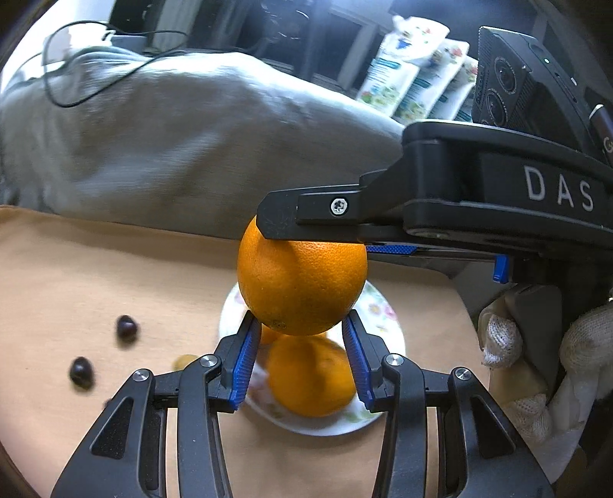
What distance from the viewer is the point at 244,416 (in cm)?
15.3

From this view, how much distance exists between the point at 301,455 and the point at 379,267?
0.838ft

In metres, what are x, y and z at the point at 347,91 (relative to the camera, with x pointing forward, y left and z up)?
(0.750, -0.177, 0.636)

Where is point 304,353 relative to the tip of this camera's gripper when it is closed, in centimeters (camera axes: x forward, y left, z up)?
(1.6, -0.2, -3.1)

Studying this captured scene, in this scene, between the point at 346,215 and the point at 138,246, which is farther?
the point at 138,246

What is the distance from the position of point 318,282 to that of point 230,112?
6.02 inches

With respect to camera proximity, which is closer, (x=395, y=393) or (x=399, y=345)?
(x=395, y=393)

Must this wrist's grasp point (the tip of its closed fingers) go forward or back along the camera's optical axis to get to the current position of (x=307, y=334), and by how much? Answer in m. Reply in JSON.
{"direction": "back", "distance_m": 0.029}

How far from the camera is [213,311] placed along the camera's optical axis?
0.686 ft

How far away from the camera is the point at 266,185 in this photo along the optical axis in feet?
0.68

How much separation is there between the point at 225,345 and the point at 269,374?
0.08 metres

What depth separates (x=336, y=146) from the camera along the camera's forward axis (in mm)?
192

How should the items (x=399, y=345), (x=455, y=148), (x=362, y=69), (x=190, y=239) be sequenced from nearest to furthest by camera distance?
(x=455, y=148) < (x=399, y=345) < (x=190, y=239) < (x=362, y=69)

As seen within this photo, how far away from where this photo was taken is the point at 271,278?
8.9cm

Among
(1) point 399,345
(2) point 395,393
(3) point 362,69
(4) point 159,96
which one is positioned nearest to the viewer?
(2) point 395,393

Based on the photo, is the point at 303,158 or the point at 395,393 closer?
the point at 395,393

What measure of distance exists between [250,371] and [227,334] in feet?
0.31

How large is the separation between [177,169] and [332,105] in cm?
14.3

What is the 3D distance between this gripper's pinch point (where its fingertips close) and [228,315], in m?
0.08

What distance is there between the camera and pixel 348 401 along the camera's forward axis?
14.4 centimetres

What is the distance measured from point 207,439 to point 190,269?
20.9 cm

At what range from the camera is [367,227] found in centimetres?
6.2

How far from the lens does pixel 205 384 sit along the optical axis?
0.205 ft

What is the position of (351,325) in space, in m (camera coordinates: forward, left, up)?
(0.104, -0.023, -0.033)

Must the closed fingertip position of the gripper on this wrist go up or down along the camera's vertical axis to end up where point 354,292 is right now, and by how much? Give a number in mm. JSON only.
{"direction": "up", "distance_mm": 18}

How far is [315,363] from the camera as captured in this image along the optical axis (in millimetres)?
141

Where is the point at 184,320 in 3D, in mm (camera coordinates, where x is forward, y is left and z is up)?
(191, 107, -60)
